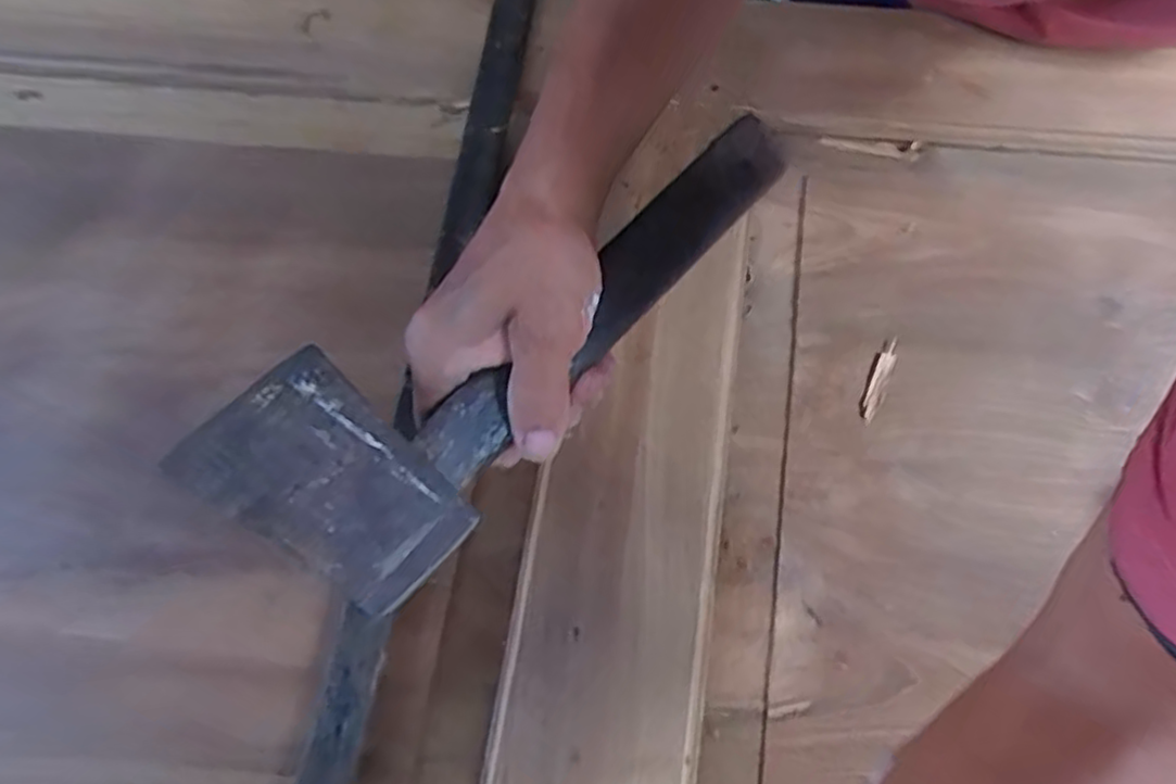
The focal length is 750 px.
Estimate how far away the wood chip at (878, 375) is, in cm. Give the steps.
Opposite edges: (893, 336), (864, 422)
Actual size ≈ 5.9 cm
Size in the image = √((893 − 864)² + (422 − 336)²) = 91 px
Distance = focal length × actual size / size in the image = 750 × 5.9 / 91 = 48.6 cm
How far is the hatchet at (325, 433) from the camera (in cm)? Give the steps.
Opposite edges: (753, 114), (304, 563)
Actual size ≈ 31.3 cm
Size in the image = √((753 − 304)² + (563 − 114)²) = 635 px
Distance = focal length × actual size / size in the image = 750 × 31.3 / 635 = 37.0 cm
